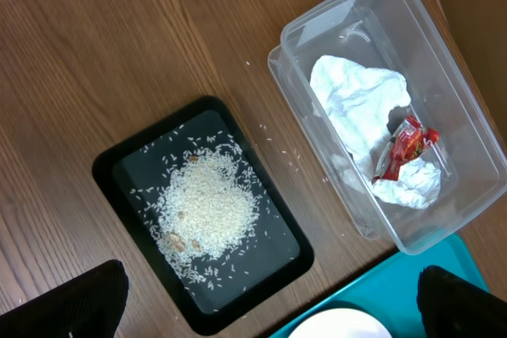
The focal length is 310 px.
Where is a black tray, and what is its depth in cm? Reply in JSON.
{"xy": [132, 164], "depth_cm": 41.0}
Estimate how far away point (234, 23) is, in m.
0.44
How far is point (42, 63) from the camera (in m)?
0.40
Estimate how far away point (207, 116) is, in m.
0.43
